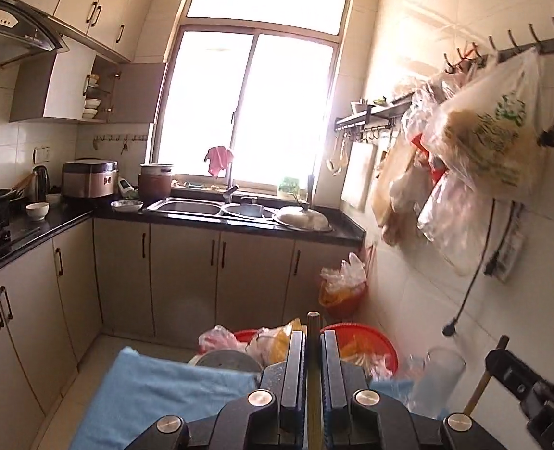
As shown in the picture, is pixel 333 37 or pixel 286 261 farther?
pixel 333 37

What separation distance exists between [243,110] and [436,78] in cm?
146.2

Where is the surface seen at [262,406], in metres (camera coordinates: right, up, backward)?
(-0.005, -0.049, -0.071)

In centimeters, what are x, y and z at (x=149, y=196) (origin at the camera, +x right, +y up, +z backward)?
(-79.1, 19.3, -171.1)

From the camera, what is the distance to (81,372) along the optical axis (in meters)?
1.190

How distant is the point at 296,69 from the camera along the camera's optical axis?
1.878 meters

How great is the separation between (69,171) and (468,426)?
1.746 m

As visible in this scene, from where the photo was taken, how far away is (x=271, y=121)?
1958mm

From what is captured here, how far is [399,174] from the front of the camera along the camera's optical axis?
0.997 meters

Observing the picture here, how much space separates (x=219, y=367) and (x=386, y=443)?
0.922 metres

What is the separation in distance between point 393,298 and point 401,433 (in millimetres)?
1101

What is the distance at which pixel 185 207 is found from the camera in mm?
1616

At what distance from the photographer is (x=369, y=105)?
125.6cm

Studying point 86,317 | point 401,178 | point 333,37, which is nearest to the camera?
point 401,178

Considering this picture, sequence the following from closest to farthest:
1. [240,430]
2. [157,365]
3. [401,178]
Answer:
1. [240,430]
2. [157,365]
3. [401,178]

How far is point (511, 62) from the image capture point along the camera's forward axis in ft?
1.395

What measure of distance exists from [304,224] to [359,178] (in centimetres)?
40.8

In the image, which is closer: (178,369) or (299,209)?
(178,369)

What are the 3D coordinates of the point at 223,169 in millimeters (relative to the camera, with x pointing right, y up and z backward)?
(-322, 331, -1733)

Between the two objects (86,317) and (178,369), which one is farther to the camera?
(86,317)

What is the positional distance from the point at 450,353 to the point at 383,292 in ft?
2.331

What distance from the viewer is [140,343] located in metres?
1.535

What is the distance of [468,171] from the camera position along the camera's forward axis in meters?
0.500
